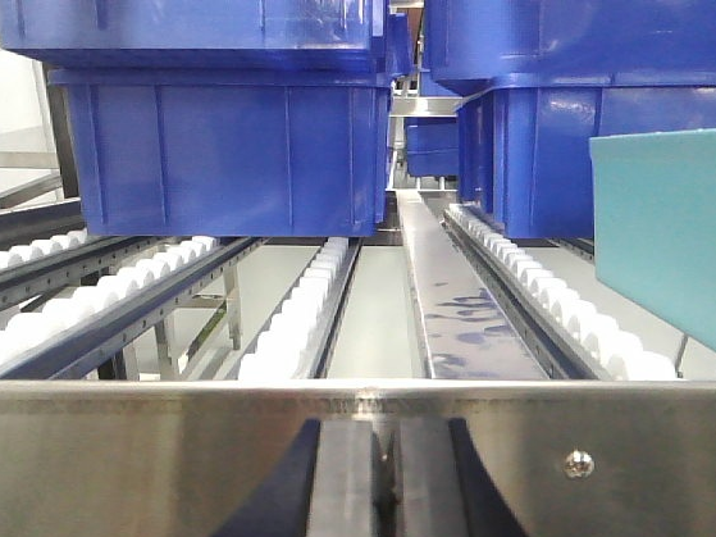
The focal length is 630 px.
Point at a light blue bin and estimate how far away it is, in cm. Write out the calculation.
Pixel: (702, 244)
Endpoints: (692, 131), (692, 336)
Span in the image = 336 - 131 = 205 px
True span ≈ 10.2 cm
Distance = focal length · true span / span in the image = 630 · 10.2 / 205 = 31.3 cm
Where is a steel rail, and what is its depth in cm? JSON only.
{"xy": [618, 487], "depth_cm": 20.1}
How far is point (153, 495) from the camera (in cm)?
20.2
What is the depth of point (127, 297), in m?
0.46
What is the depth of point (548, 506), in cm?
20.3
